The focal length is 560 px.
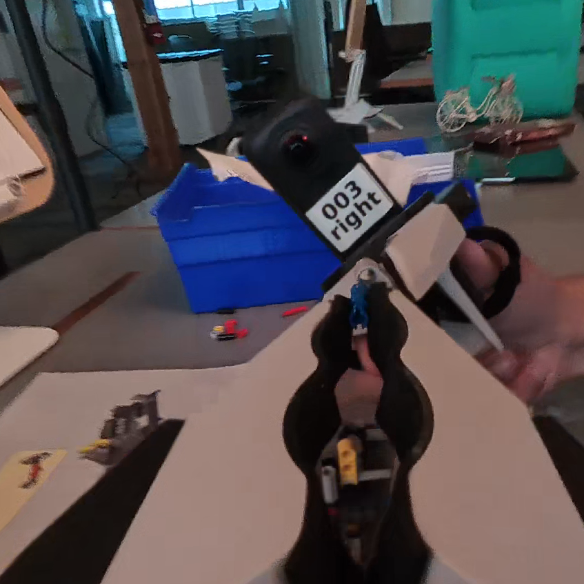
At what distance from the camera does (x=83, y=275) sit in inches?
27.50

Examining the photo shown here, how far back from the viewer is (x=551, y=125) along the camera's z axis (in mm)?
1091

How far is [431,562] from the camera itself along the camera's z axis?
0.214ft

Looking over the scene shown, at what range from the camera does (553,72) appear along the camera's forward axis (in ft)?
4.132

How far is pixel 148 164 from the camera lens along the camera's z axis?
496.6 cm

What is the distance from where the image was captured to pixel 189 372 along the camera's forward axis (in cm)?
44.8

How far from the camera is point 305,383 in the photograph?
0.339 feet

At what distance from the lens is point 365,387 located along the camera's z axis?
1.007ft

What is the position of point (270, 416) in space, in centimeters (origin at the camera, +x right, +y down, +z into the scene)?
(-0.3, 2.2, 9.6)

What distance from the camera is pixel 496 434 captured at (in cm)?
8.7
